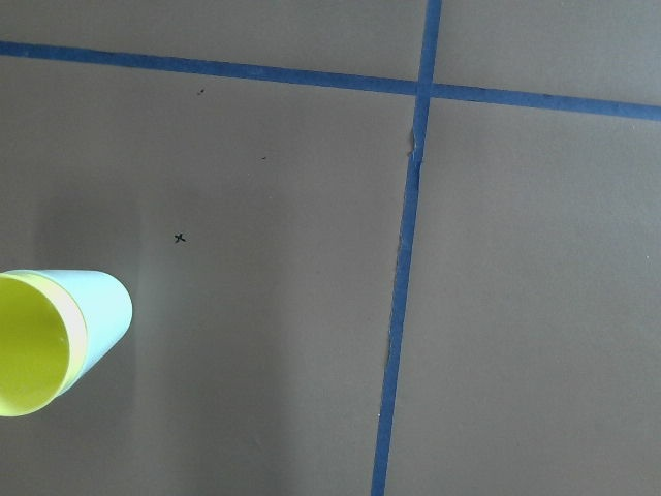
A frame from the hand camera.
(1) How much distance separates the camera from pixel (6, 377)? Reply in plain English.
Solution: I'd say 0.287 meters.
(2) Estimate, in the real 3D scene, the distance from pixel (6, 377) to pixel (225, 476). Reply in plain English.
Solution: They're about 0.168 meters apart.
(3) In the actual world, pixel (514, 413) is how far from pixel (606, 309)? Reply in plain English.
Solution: Looks like 0.103 meters.
